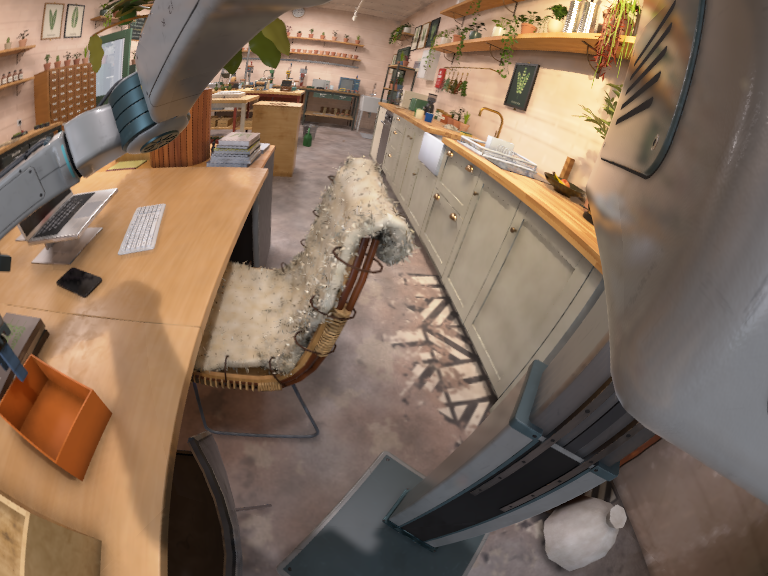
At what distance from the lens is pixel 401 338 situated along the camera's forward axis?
5.355ft

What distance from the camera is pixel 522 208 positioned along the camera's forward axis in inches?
47.52

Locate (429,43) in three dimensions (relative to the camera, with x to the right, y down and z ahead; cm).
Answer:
(71.1, -382.3, 367.8)

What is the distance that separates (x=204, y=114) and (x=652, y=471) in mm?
2716

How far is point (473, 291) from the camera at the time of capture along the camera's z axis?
5.210ft

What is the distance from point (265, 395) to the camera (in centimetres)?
118.5

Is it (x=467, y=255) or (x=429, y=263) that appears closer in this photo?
(x=467, y=255)

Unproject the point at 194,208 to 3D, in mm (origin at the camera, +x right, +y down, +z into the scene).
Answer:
(-623, -261, 849)

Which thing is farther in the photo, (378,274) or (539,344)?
(378,274)

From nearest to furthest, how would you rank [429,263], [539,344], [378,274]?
1. [539,344]
2. [378,274]
3. [429,263]

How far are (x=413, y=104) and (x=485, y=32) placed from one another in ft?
4.667

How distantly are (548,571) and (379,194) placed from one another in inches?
59.74

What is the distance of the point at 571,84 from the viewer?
1.415 metres

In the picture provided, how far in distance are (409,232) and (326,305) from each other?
0.229 m

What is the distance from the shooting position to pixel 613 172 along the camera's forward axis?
0.260 feet

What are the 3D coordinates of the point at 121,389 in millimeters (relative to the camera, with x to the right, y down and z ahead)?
(-438, 169, 357)

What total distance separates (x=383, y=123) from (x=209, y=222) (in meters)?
3.346

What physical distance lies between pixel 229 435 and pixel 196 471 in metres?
0.556

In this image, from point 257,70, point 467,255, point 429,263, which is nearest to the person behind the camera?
point 467,255

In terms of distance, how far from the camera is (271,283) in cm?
106.1

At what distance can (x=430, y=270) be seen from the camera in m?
2.235

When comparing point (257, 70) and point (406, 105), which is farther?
point (257, 70)

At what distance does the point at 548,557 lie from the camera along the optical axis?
73.9 centimetres
